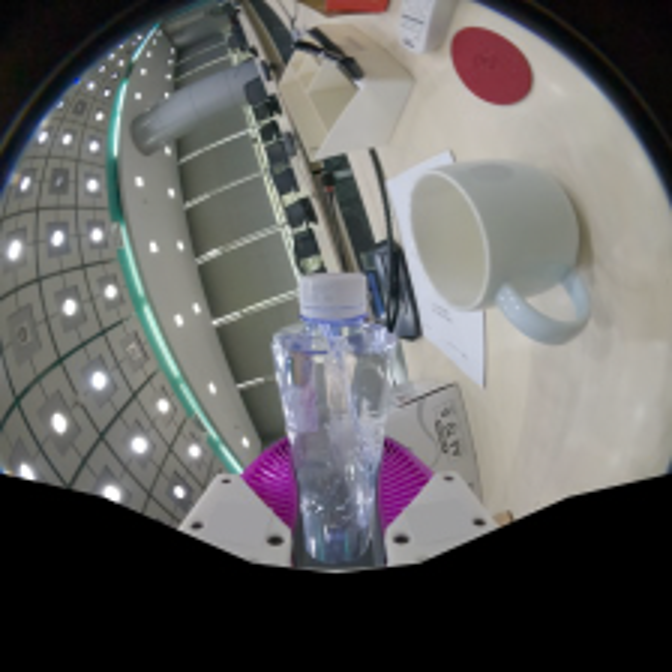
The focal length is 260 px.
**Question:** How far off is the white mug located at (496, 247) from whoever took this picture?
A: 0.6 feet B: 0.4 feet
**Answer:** B

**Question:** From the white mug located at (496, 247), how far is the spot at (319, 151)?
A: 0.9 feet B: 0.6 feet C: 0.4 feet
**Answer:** A

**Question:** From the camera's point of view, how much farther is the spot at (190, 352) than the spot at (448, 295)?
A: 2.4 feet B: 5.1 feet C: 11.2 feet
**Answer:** C

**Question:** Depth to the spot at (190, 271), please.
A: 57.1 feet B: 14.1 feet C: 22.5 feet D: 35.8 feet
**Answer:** B

